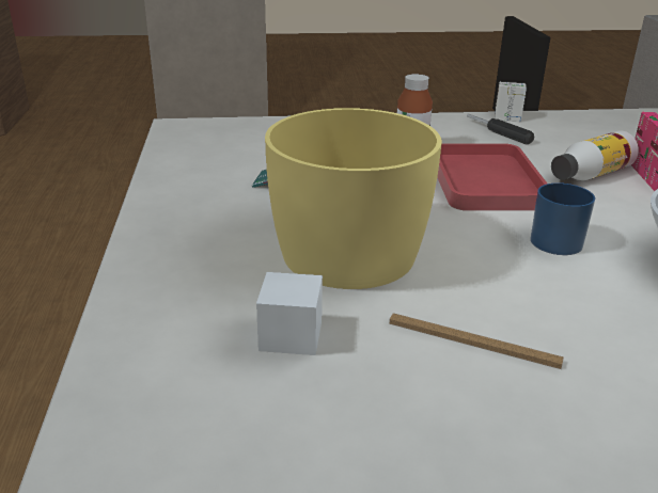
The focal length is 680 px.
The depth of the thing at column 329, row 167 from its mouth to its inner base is 122 millimeters.
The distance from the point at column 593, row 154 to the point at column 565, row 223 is 196 millimeters.
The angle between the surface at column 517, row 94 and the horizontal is 90 deg.
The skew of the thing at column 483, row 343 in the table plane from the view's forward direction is 67 deg.
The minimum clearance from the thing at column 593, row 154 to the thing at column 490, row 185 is 19 millimeters.
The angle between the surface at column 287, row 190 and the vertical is 2 deg.
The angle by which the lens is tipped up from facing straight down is 60 deg.
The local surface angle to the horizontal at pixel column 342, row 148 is 86 deg.
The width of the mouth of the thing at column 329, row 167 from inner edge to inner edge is 153 millimeters.
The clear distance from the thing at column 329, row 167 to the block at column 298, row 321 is 44 millimeters.
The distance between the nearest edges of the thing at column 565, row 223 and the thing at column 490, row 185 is 47 millimeters.
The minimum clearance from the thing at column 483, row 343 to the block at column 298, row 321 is 58 millimeters.
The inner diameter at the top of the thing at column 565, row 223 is 52 millimeters.
